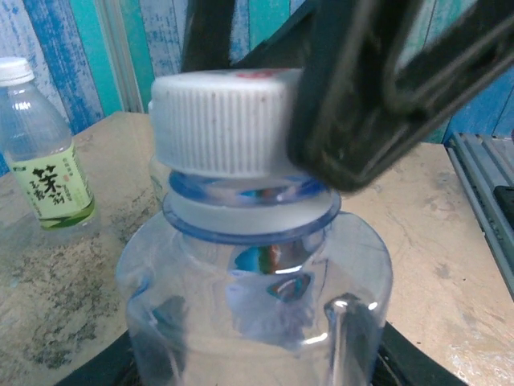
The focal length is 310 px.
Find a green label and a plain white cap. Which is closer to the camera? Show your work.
Green label: at (52, 181), depth ≈ 32.0 cm
Plain white cap: at (14, 68), depth ≈ 27.3 cm
Depths: 27.3 < 32.0
Closer: plain white cap
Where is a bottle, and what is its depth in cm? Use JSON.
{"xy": [36, 140], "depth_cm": 29.7}
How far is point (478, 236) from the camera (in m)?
0.375
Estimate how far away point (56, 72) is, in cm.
59.2
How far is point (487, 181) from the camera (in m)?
0.478
